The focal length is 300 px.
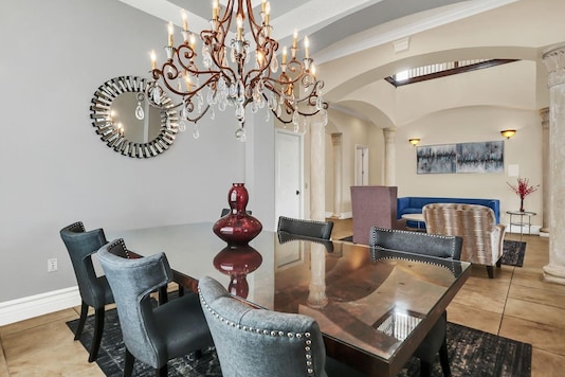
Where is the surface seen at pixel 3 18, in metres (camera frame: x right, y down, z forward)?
(-2.16, -1.32, 2.37)

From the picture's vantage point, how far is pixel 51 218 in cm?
259

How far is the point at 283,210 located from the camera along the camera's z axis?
5533 mm

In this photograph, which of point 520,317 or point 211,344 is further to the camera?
point 520,317

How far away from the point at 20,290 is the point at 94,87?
1819 mm

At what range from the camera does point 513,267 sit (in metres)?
3.65

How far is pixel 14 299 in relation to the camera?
8.07 ft

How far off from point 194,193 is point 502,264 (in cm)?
407

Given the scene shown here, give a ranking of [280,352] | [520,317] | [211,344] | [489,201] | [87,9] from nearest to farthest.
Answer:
1. [280,352]
2. [211,344]
3. [520,317]
4. [87,9]
5. [489,201]

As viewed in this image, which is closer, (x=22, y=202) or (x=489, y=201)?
(x=22, y=202)

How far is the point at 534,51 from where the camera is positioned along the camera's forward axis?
340cm

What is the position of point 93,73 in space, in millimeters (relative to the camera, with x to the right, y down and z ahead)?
(-1737, -1061, 2796)

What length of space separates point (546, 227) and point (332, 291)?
6.90 m

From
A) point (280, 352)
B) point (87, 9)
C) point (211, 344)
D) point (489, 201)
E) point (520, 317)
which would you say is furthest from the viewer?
point (489, 201)

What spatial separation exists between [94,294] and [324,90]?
4384mm

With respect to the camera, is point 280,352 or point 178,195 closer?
point 280,352

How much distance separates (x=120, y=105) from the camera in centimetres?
295

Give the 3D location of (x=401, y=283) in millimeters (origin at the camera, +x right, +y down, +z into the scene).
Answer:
(497, 393, 1223)

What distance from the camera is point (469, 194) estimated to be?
23.1 ft

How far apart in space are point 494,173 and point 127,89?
7.45 meters

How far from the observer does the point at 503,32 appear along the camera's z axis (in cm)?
353

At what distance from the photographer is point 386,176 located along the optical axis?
8108 mm

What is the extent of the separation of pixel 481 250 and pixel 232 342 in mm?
3347
